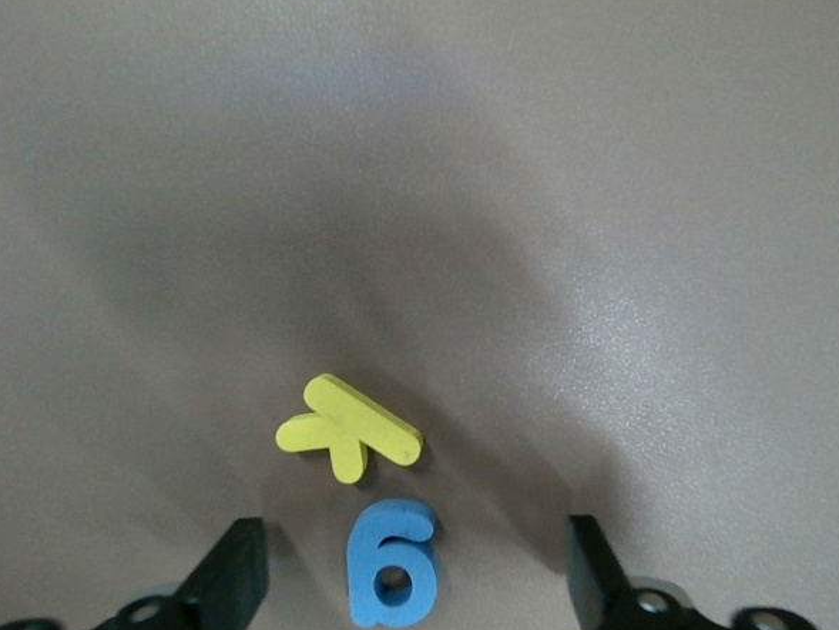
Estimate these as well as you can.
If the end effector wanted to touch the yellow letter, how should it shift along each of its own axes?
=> 0.016 m to the left / 0.037 m up / 0.021 m back
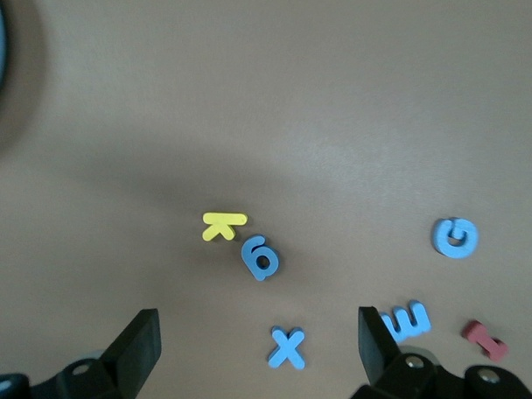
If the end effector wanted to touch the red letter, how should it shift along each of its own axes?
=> 0.170 m to the right / 0.069 m down / 0.091 m forward
